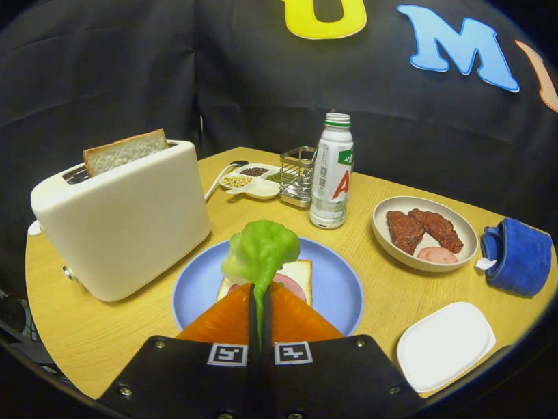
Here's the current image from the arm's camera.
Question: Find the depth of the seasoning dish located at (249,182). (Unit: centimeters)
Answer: 47.9 cm

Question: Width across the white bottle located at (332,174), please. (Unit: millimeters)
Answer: 59 mm

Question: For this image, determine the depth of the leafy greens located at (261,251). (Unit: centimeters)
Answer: 14.6 cm

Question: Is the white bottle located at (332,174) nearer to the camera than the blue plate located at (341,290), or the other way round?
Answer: The blue plate

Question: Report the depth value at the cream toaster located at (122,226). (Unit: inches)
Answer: 7.9 in

